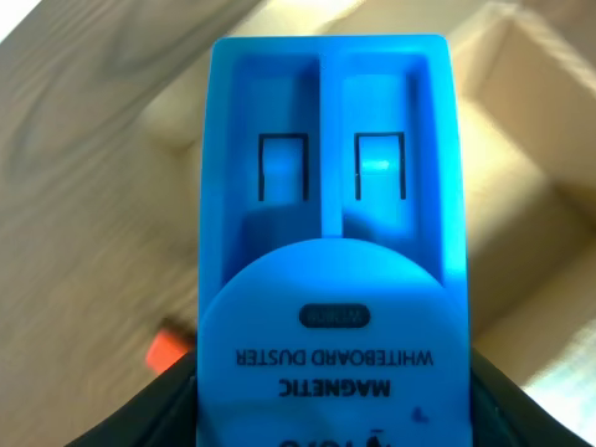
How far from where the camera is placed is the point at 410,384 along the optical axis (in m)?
0.069

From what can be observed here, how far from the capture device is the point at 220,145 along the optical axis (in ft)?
0.284

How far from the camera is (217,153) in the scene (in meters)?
0.086

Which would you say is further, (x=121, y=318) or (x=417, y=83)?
(x=121, y=318)

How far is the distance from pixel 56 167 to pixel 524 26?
0.353 metres

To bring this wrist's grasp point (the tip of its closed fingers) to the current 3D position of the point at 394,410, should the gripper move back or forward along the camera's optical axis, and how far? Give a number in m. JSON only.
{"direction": "back", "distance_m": 0.027}

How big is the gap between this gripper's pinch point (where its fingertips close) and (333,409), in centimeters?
2.6

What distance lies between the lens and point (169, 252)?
31.6cm

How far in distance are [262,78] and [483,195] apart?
0.222 meters

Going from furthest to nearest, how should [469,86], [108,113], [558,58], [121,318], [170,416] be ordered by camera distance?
1. [108,113]
2. [121,318]
3. [469,86]
4. [558,58]
5. [170,416]

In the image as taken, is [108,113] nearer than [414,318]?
No

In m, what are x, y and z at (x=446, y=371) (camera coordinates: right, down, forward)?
(0.026, 0.026, 0.069)

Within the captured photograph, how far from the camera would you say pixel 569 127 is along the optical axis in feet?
0.658

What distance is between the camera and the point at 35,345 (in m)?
0.330

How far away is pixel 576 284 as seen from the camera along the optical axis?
20.9 centimetres

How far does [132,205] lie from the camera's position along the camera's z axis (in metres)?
0.328

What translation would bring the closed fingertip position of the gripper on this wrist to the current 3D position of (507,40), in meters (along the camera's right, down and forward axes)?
(0.100, -0.127, 0.101)

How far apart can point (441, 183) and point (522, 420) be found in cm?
4.3

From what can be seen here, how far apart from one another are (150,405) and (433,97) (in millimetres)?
78

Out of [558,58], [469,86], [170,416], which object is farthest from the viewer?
[469,86]

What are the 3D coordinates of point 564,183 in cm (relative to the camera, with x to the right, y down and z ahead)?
(17.1, -2.6, 24.5)

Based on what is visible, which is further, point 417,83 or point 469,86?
point 469,86

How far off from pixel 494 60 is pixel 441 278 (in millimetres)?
191

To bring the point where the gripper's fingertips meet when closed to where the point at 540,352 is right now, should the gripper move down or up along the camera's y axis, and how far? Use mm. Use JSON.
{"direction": "down", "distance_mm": 25}

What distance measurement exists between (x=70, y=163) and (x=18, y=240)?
0.249ft

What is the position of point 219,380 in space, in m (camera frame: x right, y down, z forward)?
(-0.014, 0.028, 0.072)

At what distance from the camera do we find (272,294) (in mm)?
73
